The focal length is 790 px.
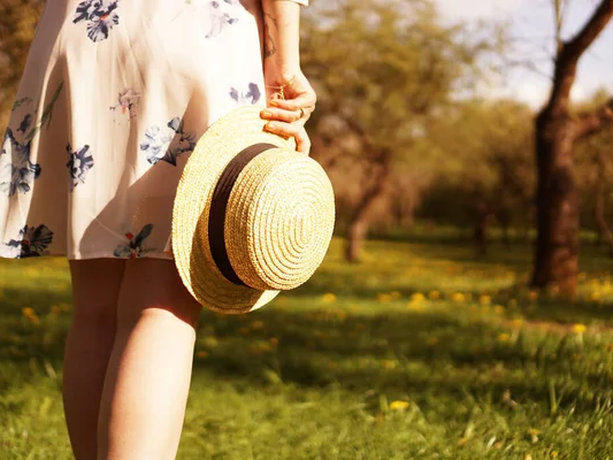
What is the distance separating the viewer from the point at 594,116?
831 cm

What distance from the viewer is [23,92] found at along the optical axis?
78.2 inches

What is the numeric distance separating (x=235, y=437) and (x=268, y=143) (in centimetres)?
163

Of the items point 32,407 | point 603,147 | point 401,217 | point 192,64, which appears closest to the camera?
point 192,64

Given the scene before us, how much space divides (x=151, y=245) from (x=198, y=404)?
6.76 feet

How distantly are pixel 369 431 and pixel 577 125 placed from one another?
6103 millimetres

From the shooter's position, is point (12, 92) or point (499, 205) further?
point (499, 205)

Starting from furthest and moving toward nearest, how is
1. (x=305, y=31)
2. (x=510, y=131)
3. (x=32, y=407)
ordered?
1. (x=510, y=131)
2. (x=305, y=31)
3. (x=32, y=407)

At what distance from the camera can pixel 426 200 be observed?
130ft

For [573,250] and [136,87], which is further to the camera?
[573,250]

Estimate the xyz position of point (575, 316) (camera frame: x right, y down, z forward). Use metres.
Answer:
(2.17, 0.70, 6.33)

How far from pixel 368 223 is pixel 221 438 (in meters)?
37.0

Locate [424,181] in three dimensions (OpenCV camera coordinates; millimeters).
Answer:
(5053, -2085, 33504)

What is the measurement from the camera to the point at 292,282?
6.08 ft

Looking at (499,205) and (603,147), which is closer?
(603,147)

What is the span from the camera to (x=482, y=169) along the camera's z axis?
2672cm

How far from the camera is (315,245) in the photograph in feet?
6.18

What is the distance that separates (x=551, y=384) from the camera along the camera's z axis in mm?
3302

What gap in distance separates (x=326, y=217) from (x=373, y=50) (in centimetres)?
1775

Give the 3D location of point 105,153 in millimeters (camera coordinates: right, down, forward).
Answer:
(-469, -178, 1830)

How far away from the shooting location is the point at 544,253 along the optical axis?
27.1ft

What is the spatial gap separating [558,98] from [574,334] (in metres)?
3.87

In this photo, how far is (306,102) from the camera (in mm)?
1989
